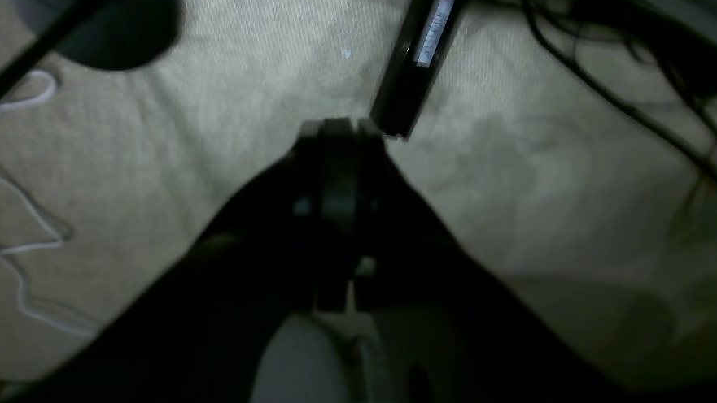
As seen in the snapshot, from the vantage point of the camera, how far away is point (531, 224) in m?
1.19

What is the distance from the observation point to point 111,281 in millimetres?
1229

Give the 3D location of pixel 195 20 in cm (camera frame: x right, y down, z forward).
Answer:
(-28.7, -31.9, 75.0)

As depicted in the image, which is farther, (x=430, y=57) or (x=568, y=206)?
(x=568, y=206)

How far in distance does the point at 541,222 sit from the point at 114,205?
106.9cm

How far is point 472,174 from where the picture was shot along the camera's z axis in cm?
105.3

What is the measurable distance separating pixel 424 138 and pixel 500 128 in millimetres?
165

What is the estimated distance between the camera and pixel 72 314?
1.33m

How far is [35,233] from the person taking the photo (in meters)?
1.08

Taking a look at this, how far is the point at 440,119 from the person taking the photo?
0.94m

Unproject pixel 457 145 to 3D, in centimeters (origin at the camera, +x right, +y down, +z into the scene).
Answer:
(22.0, -12.7, 98.9)

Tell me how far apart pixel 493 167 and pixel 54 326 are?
1394mm

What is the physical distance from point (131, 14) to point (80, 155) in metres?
0.37

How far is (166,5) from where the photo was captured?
28.40 inches

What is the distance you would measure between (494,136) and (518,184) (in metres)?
0.17

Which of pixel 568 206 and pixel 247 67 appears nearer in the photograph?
pixel 247 67

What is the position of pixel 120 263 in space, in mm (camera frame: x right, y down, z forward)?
(-646, 168, 1182)

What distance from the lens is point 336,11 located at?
75.5cm

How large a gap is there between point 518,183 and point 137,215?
3.046 feet

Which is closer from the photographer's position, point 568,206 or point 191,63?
point 191,63

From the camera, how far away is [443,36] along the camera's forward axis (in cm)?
76.3
